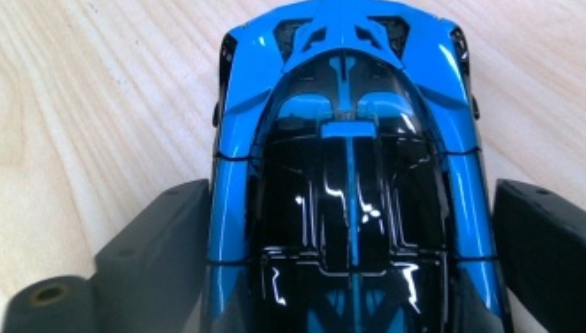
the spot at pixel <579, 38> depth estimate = 0.126 m
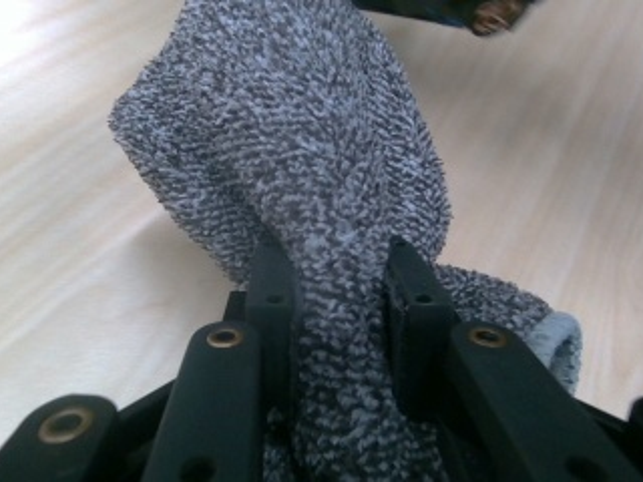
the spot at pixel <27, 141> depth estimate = 0.163 m
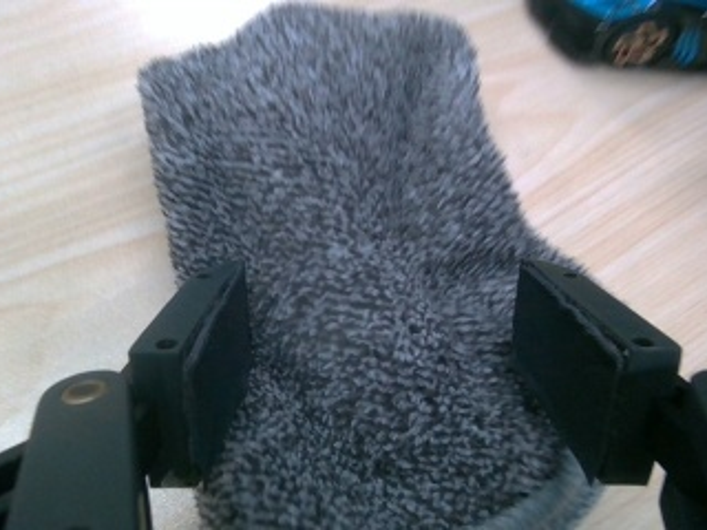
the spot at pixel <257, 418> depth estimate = 0.085 m
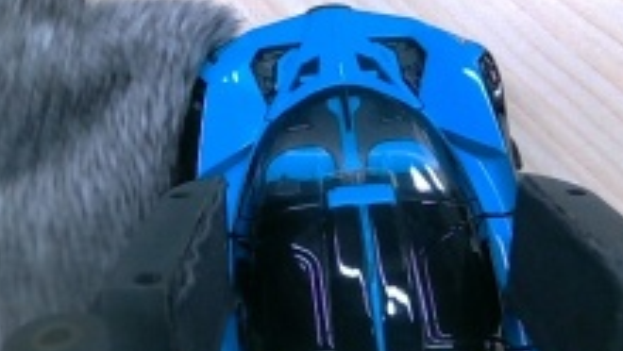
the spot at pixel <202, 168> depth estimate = 0.106 m
